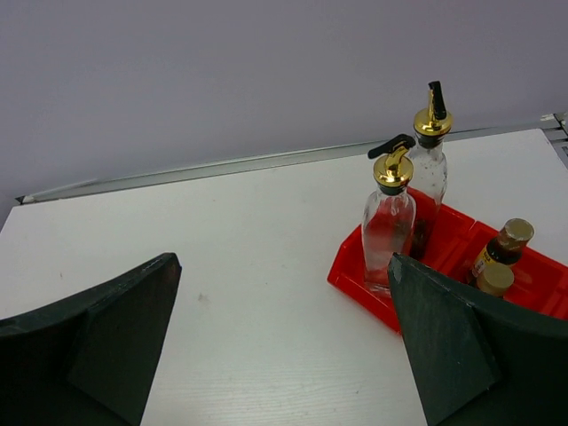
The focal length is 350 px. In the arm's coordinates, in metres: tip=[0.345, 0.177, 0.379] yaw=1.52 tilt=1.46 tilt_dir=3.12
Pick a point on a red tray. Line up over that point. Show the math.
Red tray: at (458, 239)
Spot straight below the gripper: (339, 388)
Gap right in the image ≈ 0.174 m
Gap up in the image ≈ 0.164 m
Image right, in the arm's axes = (cos(yaw), sin(yaw)) = (cos(1.52), sin(1.52)) = (0.051, 0.999)
Image up, in the arm's axes = (-sin(yaw), cos(yaw)) = (-0.999, 0.051)
Move = gap right * image right + gap up * image up = 0.174 * (0.051, 0.999) + 0.164 * (-0.999, 0.051) = (-0.155, 0.182) m
Goal = tip + move = (0.345, 0.177) + (-0.155, 0.182) = (0.190, 0.359) m
Length of the move = sqrt((-0.155)^2 + 0.182^2) = 0.239 m
Lined up to begin with (within 0.02 m)? 0.239 >= 0.02, so no
